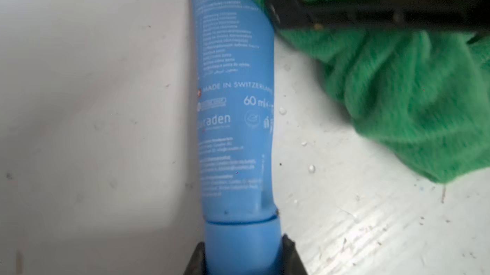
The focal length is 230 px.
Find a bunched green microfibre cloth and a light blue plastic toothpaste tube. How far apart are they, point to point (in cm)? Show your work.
Bunched green microfibre cloth: pixel (431, 94), depth ≈ 8.7 cm
Light blue plastic toothpaste tube: pixel (234, 116), depth ≈ 8.8 cm
Difference across the image ≈ 7.4 cm
Depth difference = 8.8 - 8.7 = 0.1 cm
Total distance = sqrt(difference across the image^2 + depth difference^2) = sqrt(7.4^2 + 0.1^2) = 7.4 cm
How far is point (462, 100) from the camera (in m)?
0.085
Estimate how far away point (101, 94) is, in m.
0.104
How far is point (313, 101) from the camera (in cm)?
11.2
